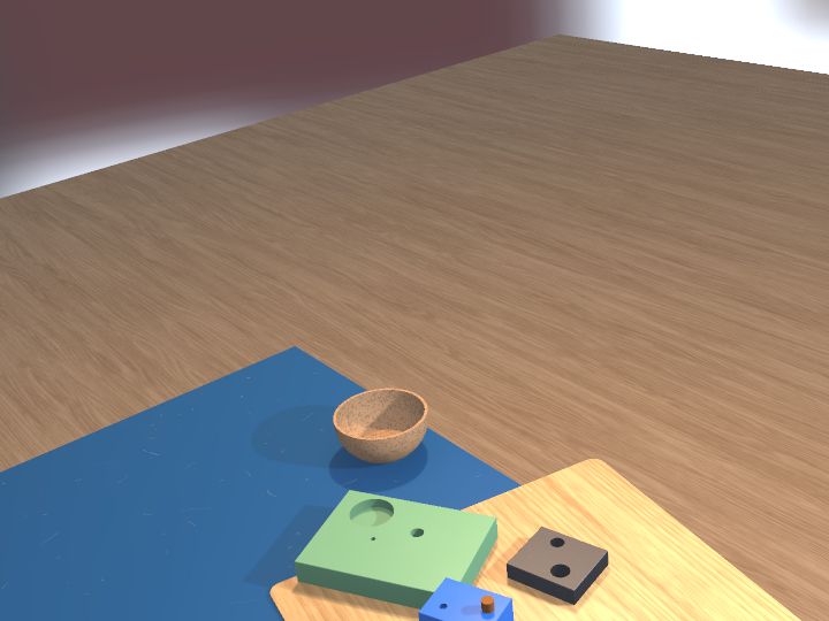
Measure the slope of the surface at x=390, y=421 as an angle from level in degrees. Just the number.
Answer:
50
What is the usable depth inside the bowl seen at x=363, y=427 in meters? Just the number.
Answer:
0.043
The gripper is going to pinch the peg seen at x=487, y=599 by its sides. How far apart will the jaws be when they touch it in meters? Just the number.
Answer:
0.011
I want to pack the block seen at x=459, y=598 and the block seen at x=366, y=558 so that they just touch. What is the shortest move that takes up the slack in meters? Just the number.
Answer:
0.004
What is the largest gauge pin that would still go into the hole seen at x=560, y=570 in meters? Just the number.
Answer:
0.018
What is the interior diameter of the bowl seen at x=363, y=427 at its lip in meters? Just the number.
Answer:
0.099
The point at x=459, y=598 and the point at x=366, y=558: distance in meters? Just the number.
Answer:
0.128
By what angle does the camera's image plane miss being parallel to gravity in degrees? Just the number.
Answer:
26
